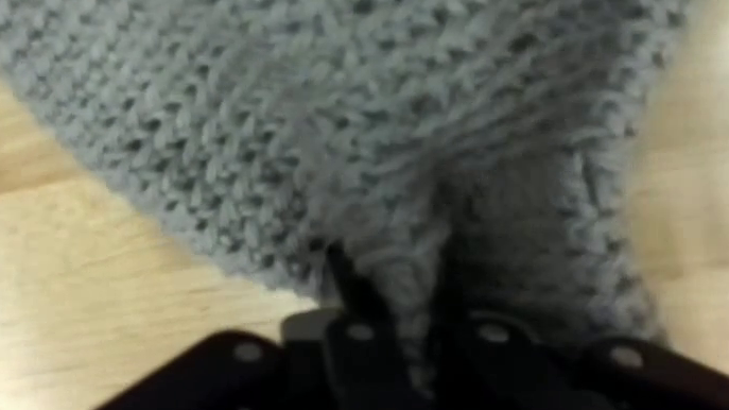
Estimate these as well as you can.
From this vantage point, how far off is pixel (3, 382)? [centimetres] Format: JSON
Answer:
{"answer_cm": 19.3}
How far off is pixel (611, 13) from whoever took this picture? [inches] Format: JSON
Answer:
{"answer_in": 5.7}
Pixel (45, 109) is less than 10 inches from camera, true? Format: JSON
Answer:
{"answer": true}
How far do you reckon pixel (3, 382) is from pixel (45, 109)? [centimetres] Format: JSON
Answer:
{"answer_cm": 7.8}
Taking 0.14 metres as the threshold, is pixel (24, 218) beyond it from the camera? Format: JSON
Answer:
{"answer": true}
